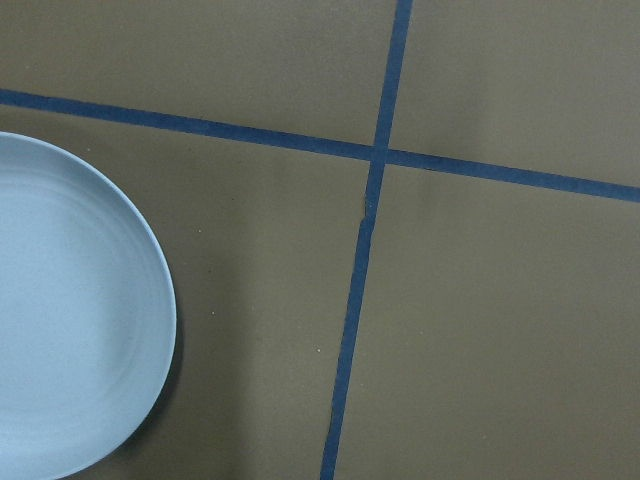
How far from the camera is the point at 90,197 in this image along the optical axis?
0.297 meters

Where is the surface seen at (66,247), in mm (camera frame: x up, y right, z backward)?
(-6, -170, -309)

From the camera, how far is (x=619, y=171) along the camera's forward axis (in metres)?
0.321

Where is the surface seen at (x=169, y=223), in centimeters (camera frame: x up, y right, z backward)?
(1.0, -10.4, -31.6)

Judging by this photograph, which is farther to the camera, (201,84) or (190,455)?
(190,455)

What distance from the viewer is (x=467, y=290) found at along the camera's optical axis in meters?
0.326

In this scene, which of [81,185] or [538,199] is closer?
[81,185]

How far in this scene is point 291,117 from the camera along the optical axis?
311 mm

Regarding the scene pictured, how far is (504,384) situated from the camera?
33.3 centimetres

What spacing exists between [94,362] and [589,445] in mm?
360

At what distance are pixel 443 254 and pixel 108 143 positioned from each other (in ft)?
0.788

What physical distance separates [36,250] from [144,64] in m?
0.143

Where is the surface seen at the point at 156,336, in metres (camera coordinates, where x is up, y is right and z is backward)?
(-0.065, -0.109, -0.305)

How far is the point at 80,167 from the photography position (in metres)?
0.286

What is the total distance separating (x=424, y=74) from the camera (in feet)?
1.021

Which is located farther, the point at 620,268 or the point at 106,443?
the point at 620,268

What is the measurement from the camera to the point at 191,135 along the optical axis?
0.310m

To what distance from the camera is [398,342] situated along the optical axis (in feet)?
1.076

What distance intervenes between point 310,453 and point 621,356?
0.236 m

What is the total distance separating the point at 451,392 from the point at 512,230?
123 mm

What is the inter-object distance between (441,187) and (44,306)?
11.12 inches
